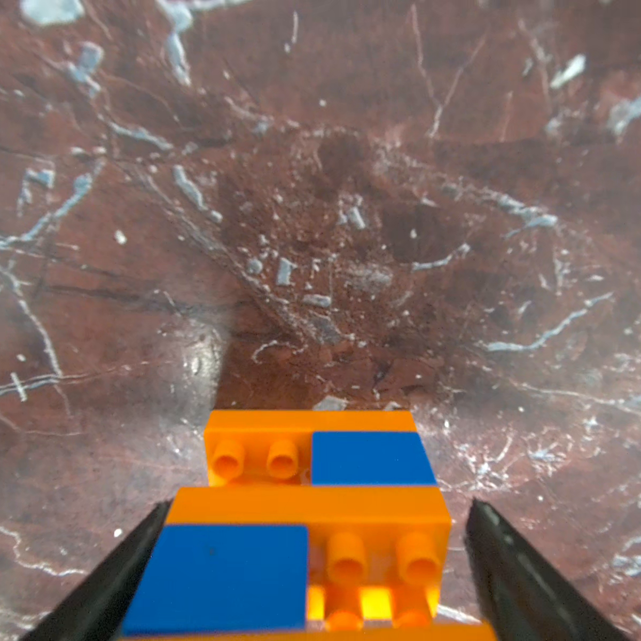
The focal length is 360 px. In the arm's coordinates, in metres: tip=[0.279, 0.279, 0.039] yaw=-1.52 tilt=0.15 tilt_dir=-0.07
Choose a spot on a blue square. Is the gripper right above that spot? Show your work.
Blue square: at (224, 579)
Where the gripper would land: (323, 520)
Offset right in the picture ≈ -0.018 m
Offset up in the picture ≈ 0.012 m, ignoring height (the point only appears below the landing spot because of the viewpoint)
Picture right, in the arm's axes = (cos(yaw), sin(yaw)) = (cos(-1.52), sin(-1.52)) = (0.051, -0.999)
Picture up, in the arm's axes = (-sin(yaw), cos(yaw)) = (0.999, 0.051)
Move = offset right × picture right + offset up × picture up = -0.018 × (0.051, -0.999) + 0.012 × (0.999, 0.051) = (0.011, 0.019) m
New position = tip + move = (0.279, 0.279) + (0.011, 0.019) = (0.290, 0.298) m
Length of the move = √(0.011² + 0.019²) = 0.022 m
Lined up (within 0.02 m)? 0.022 ≥ 0.02, so no
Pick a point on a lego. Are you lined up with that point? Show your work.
Lego: at (352, 457)
Where the gripper would land: (323, 520)
Offset right in the picture ≈ 0.008 m
Offset up in the picture ≈ 0.016 m
Picture right, in the arm's axes = (cos(yaw), sin(yaw)) = (cos(-1.52), sin(-1.52)) = (0.051, -0.999)
Picture up, in the arm's axes = (-sin(yaw), cos(yaw)) = (0.999, 0.051)
Move = offset right × picture right + offset up × picture up = 0.008 × (0.051, -0.999) + 0.016 × (0.999, 0.051) = (0.016, -0.007) m
New position = tip + move = (0.279, 0.279) + (0.016, -0.007) = (0.295, 0.272) m
Length of the move = √(0.016² + (-0.007)²) = 0.017 m
Lined up (within 0.02 m)? 0.017 < 0.02, so yes
